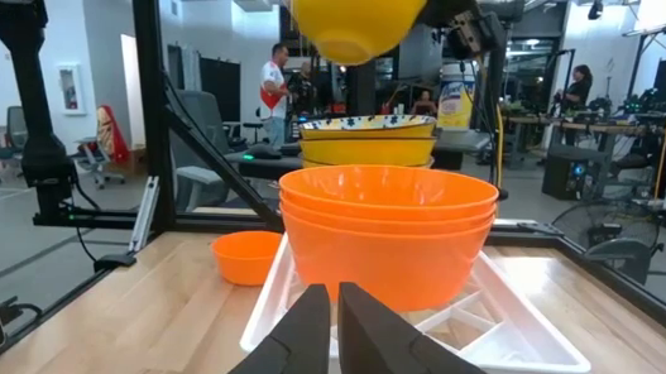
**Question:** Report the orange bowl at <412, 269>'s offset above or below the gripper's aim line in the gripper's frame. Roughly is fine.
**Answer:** Down 0.03 m

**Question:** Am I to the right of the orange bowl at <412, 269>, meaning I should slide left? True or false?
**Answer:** False

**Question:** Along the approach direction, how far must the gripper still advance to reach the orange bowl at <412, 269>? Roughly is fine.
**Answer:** Roughly 0.07 m

